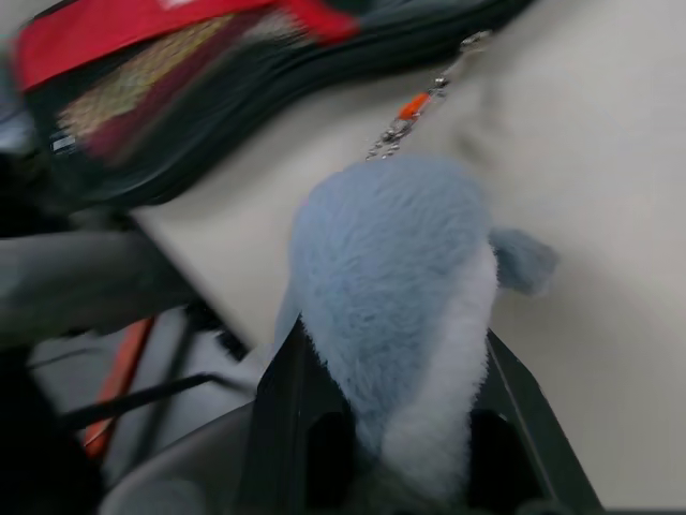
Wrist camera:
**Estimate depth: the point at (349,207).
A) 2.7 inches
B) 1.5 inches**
A

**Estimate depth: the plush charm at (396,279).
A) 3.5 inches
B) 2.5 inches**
B

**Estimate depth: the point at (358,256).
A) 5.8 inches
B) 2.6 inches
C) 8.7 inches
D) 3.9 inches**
B

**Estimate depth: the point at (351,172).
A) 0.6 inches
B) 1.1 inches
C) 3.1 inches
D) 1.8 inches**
C

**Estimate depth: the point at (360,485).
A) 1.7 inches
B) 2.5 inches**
B

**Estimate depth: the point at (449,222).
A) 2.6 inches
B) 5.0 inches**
A

